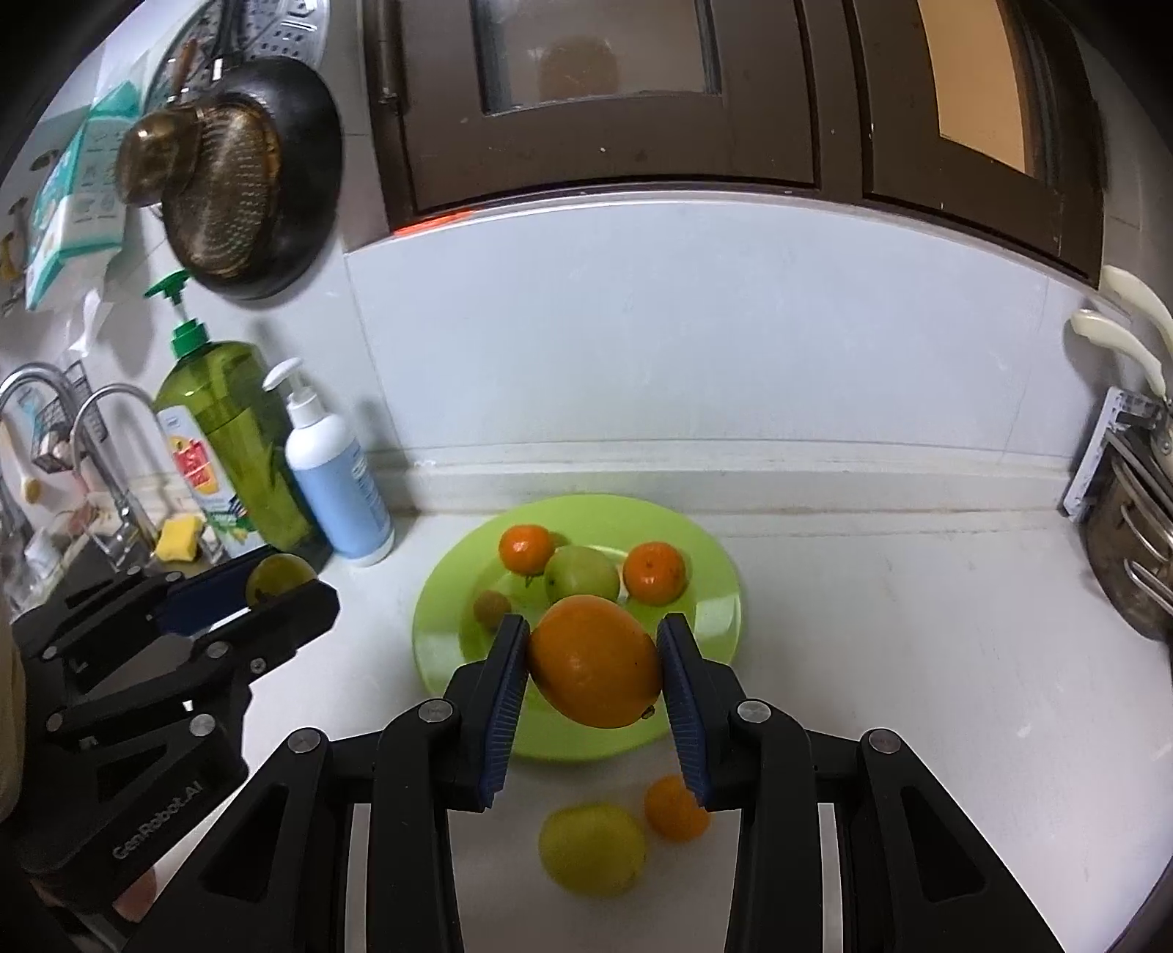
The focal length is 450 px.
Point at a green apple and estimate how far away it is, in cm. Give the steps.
Position in the image: (582, 575)
Edges: (544, 574), (618, 572)
Size in the image = √((618 − 544)² + (574 − 572)²) = 74 px
Physical size ≈ 4.7 cm
Distance = focal length × physical size / size in the image = 450 × 4.7 / 74 = 28.6 cm
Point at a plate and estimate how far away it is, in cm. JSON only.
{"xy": [440, 622], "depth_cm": 29.4}
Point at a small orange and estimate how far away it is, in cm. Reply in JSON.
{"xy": [676, 806], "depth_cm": 17.8}
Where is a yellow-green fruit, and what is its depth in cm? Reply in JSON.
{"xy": [591, 849], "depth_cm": 15.1}
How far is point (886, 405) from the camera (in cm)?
31.0
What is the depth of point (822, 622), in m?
0.279
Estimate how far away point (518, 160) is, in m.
0.285
